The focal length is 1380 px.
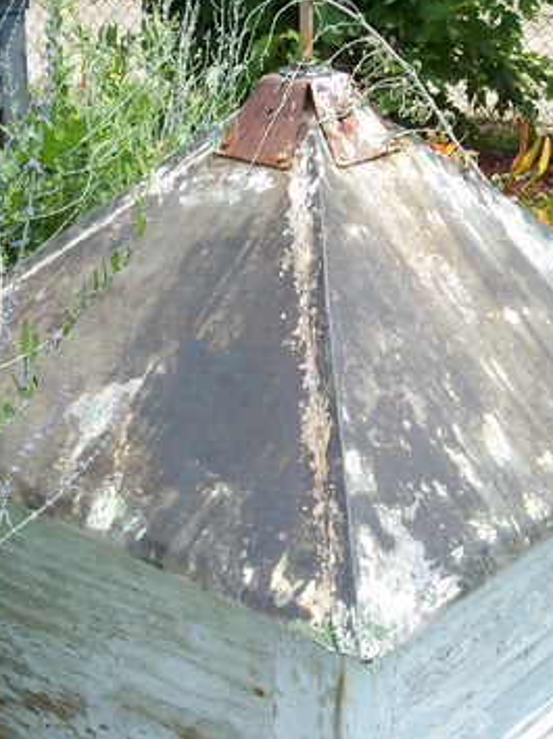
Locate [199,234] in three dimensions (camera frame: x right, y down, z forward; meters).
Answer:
(-0.10, -0.18, 1.81)

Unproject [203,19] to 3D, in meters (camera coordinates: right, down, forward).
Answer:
(-0.30, -1.43, 5.59)

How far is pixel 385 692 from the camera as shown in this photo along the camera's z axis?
5.49 feet

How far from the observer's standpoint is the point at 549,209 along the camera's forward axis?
6107mm

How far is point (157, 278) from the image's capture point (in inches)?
70.6

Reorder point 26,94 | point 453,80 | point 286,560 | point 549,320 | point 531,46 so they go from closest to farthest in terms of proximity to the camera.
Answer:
1. point 286,560
2. point 549,320
3. point 26,94
4. point 453,80
5. point 531,46

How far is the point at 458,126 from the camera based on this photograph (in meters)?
6.46

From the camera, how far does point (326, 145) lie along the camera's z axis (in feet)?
5.89

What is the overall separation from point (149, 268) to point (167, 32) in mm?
1312

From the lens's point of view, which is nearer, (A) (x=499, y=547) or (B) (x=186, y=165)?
(A) (x=499, y=547)

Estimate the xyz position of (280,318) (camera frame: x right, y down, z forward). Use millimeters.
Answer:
(5, -61, 1646)

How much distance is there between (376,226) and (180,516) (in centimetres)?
47

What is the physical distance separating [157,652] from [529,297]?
0.69m

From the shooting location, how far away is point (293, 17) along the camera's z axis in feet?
17.4

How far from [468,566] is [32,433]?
0.57 metres

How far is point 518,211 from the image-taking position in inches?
80.3

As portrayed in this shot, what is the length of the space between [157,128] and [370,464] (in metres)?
1.75

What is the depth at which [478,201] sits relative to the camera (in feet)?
6.50

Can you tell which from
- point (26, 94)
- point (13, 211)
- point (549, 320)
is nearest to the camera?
point (549, 320)

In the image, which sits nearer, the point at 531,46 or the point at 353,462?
the point at 353,462

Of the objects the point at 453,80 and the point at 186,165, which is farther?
the point at 453,80

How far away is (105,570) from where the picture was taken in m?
1.84

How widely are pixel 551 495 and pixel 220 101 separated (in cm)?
169
